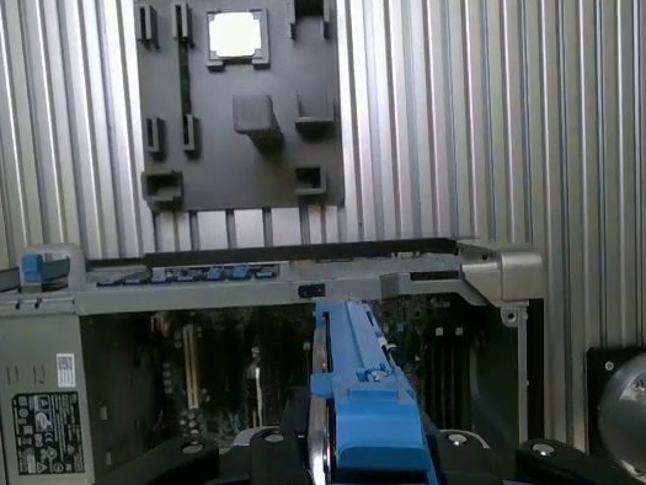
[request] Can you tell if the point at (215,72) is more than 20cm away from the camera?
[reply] Yes
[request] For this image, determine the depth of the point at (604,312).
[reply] 52.9cm, roughly.
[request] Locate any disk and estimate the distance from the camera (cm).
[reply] (356,362), 13.6cm
